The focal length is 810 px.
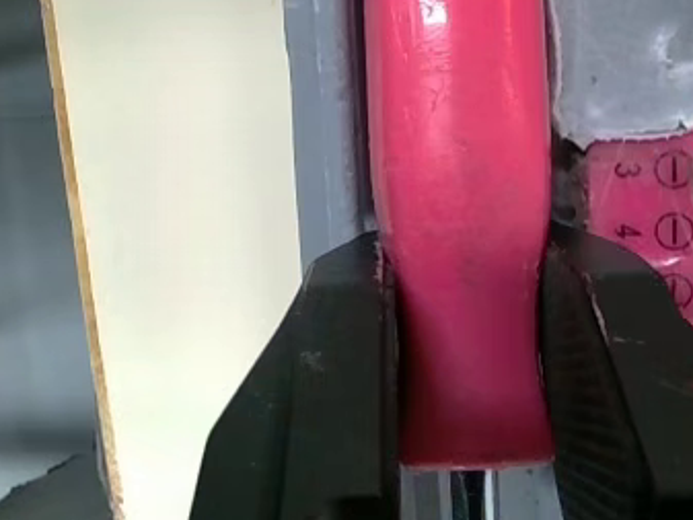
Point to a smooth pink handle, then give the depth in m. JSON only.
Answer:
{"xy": [453, 64], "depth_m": 0.083}

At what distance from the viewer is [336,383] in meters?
0.068

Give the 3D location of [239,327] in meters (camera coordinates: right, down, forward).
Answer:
(-0.017, 0.011, 0.135)

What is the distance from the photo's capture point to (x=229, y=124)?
0.414ft

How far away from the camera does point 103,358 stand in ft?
0.473

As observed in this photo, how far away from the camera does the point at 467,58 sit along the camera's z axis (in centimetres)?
8.3

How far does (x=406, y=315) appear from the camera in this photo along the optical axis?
0.087m

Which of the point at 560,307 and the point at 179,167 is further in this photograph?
the point at 179,167

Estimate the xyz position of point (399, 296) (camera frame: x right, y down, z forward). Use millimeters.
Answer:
(6, 4, 87)

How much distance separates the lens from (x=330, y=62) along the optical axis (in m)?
0.103

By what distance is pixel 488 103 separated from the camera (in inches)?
3.28

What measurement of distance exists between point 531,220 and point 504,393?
0.73 inches

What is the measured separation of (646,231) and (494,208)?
2.6cm

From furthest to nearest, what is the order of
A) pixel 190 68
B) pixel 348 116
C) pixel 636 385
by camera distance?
pixel 190 68, pixel 348 116, pixel 636 385

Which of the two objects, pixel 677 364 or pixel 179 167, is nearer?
pixel 677 364

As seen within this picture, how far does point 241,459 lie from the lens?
2.54 inches

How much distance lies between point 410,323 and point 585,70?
0.038 metres
